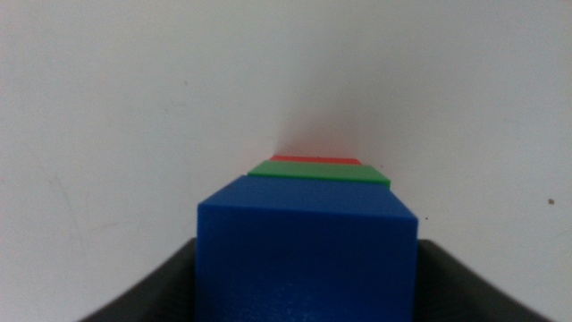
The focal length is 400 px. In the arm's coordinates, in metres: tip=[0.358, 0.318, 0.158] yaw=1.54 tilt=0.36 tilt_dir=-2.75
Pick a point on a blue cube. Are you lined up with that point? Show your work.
Blue cube: at (308, 260)
Going straight down, the gripper lands at: (308, 267)
Gap right in the image ~ 0.002 m
Gap up in the image ~ 0.009 m
Image right, in the arm's axes = (cos(yaw), sin(yaw)) = (cos(1.54), sin(1.54)) = (0.031, 1.000)
Image up, in the arm's axes = (-sin(yaw), cos(yaw)) = (-1.000, 0.031)
Move = gap right * image right + gap up * image up = 0.002 * (0.031, 1.000) + 0.009 * (-1.000, 0.031) = (-0.009, 0.002) m
New position = tip + move = (0.358, 0.318) + (-0.009, 0.002) = (0.349, 0.320) m
Distance to move = sqrt((-0.009)**2 + 0.002**2) = 0.009 m
Lined up (within 0.02 m)? 0.009 < 0.02, so yes
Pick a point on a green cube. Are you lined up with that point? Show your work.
Green cube: at (319, 173)
Going straight down, the gripper lands at: (308, 267)
Gap right in the image ~ -0.001 m
Gap up in the image ~ 0.025 m
Image right, in the arm's axes = (cos(yaw), sin(yaw)) = (cos(1.54), sin(1.54)) = (0.031, 1.000)
Image up, in the arm's axes = (-sin(yaw), cos(yaw)) = (-1.000, 0.031)
Move = gap right * image right + gap up * image up = -0.001 * (0.031, 1.000) + 0.025 * (-1.000, 0.031) = (-0.025, 0.000) m
New position = tip + move = (0.358, 0.318) + (-0.025, 0.000) = (0.333, 0.318) m
Distance to move = sqrt((-0.025)**2 + 0.000**2) = 0.025 m
Lined up (within 0.02 m)? 0.025 >= 0.02, so no
